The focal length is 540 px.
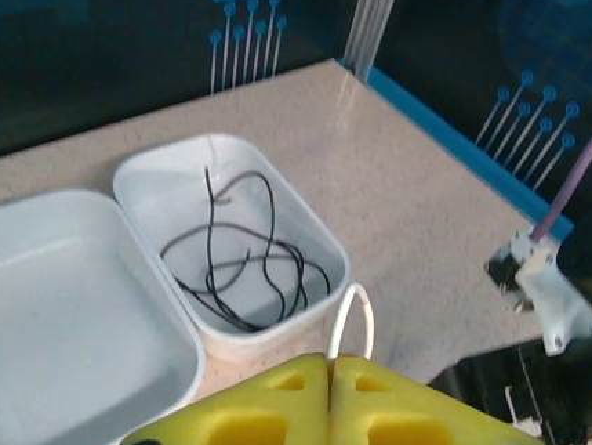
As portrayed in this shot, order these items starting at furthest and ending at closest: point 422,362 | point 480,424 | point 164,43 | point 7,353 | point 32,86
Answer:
point 164,43
point 32,86
point 422,362
point 7,353
point 480,424

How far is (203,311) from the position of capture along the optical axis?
529 mm

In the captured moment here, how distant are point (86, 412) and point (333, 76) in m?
0.594

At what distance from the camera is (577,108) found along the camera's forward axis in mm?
662

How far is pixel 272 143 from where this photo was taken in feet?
2.341

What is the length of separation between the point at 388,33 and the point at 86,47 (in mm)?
475

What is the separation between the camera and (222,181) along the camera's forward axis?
63.7 centimetres

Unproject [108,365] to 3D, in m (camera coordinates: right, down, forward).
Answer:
(-0.162, 0.123, 0.481)

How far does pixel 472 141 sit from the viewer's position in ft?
2.649

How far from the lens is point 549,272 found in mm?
335

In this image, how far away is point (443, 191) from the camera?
2.340 feet

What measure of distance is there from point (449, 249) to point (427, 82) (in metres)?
0.316

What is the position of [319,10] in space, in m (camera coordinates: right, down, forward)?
(0.035, -0.318, 0.787)

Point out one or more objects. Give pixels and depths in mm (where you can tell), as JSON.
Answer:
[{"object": "trays", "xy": [47, 301], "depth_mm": 509}, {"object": "black cable", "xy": [272, 232]}]

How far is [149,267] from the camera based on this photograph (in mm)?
480

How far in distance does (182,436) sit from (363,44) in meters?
0.874

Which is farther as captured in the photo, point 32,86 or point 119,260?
point 32,86

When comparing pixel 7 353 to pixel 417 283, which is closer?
pixel 7 353
